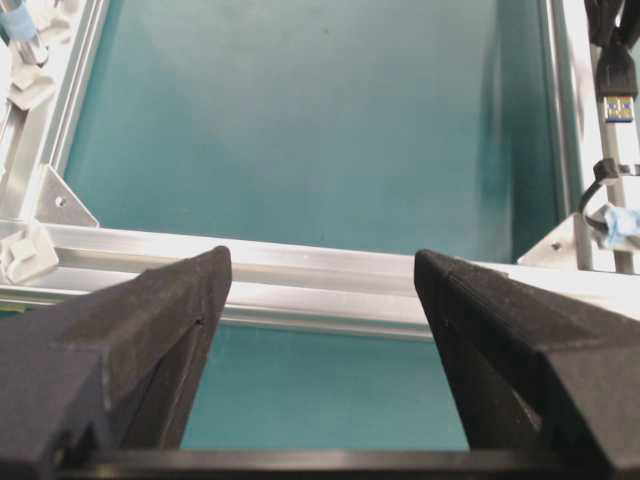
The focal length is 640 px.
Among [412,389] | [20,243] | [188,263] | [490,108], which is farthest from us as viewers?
[490,108]

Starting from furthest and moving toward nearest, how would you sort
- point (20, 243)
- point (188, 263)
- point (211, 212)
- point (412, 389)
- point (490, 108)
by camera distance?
point (490, 108)
point (211, 212)
point (412, 389)
point (20, 243)
point (188, 263)

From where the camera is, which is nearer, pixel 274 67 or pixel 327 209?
pixel 327 209

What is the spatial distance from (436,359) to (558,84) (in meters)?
0.160

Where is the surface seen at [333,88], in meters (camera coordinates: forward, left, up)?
(0.335, -0.013, 0.078)

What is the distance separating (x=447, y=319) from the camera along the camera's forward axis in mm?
144

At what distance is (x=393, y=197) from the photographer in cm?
31.1

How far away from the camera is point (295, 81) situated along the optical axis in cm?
33.5

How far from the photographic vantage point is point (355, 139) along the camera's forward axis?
323 mm

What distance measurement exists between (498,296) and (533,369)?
2.2cm

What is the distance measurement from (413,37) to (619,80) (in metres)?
0.113

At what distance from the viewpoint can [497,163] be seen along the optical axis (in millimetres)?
322

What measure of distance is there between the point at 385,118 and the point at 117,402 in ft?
0.856

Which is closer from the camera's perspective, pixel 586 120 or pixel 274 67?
pixel 586 120

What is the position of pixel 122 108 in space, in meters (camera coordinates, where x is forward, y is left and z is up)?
(0.322, 0.094, 0.065)

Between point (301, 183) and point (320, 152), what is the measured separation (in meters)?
0.020

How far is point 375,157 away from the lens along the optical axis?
12.58 inches

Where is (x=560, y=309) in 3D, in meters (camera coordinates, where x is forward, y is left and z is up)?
(0.111, -0.044, -0.013)

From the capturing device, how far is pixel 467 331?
0.132 meters

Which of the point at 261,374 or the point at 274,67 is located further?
the point at 274,67

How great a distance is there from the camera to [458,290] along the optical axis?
135mm

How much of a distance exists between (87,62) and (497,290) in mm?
262

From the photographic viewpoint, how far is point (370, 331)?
0.273 metres
